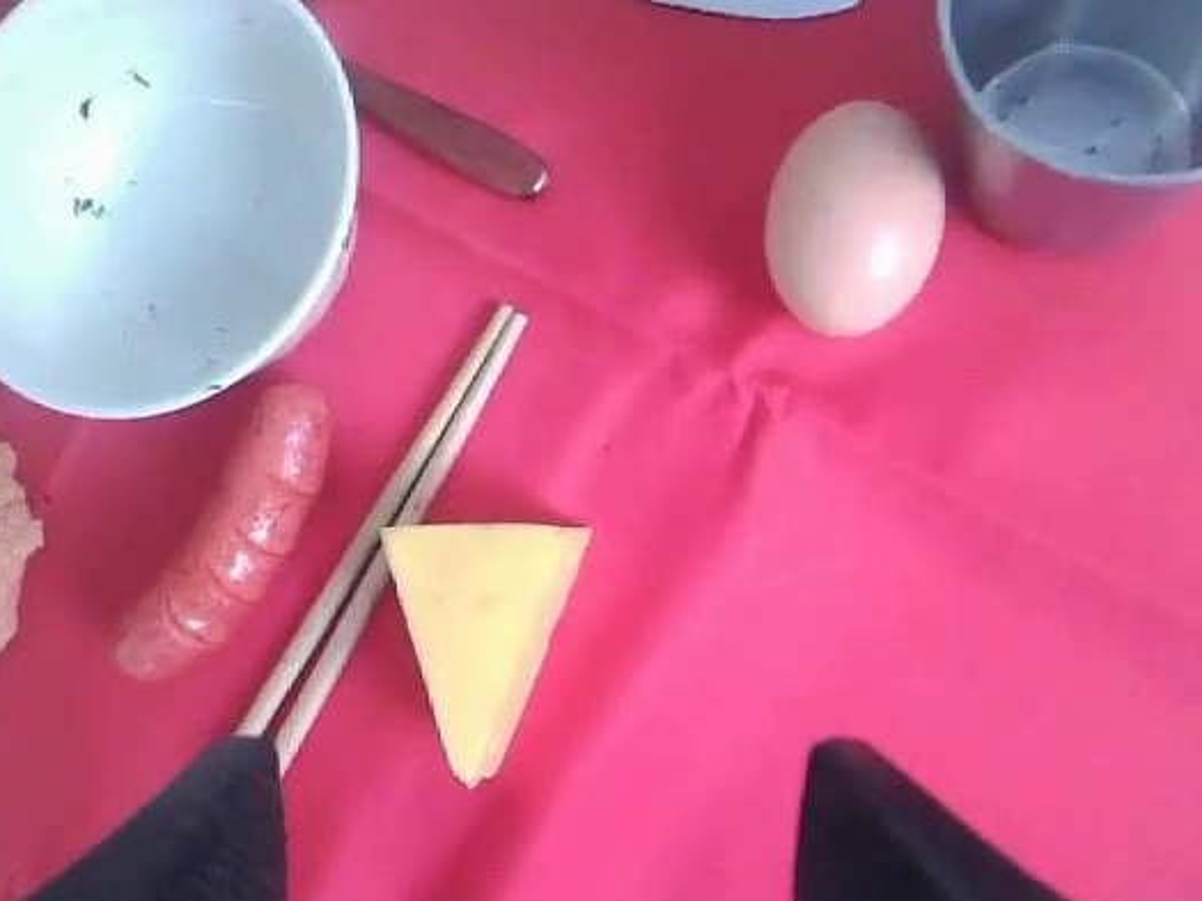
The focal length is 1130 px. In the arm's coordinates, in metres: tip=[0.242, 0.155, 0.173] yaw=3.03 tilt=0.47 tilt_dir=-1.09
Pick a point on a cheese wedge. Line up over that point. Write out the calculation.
Cheese wedge: at (482, 585)
Going straight down, the gripper lands at: (716, 647)
Gap right in the picture ≈ -0.056 m
Gap up in the picture ≈ 0.016 m
Picture right, in the arm's axes = (cos(yaw), sin(yaw)) = (cos(3.03), sin(3.03)) = (-0.994, 0.111)
Picture up, in the arm's axes = (-sin(yaw), cos(yaw)) = (-0.111, -0.994)
Move = gap right × picture right + gap up × picture up = -0.056 × (-0.994, 0.111) + 0.016 × (-0.111, -0.994) = (0.054, -0.022) m
Goal = tip + move = (0.242, 0.155) + (0.054, -0.022) = (0.296, 0.133) m
Length of the move = √(0.054² + (-0.022)²) = 0.058 m
Lined up before moving (within 0.02 m)? 0.058 ≥ 0.02, so no
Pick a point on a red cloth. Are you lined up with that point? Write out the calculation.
Red cloth: at (966, 537)
Going straight down, the gripper lands at: (716, 647)
Gap right in the picture ≈ 0.062 m
Gap up in the picture ≈ 0.031 m
Picture right, in the arm's axes = (cos(yaw), sin(yaw)) = (cos(3.03), sin(3.03)) = (-0.994, 0.111)
Picture up, in the arm's axes = (-sin(yaw), cos(yaw)) = (-0.111, -0.994)
Move = gap right × picture right + gap up × picture up = 0.062 × (-0.994, 0.111) + 0.031 × (-0.111, -0.994) = (-0.065, -0.024) m
Goal = tip + move = (0.242, 0.155) + (-0.065, -0.024) = (0.177, 0.131) m
Length of the move = √((-0.065)² + (-0.024)²) = 0.069 m
Lined up (within 0.02 m)? 0.069 ≥ 0.02, so no
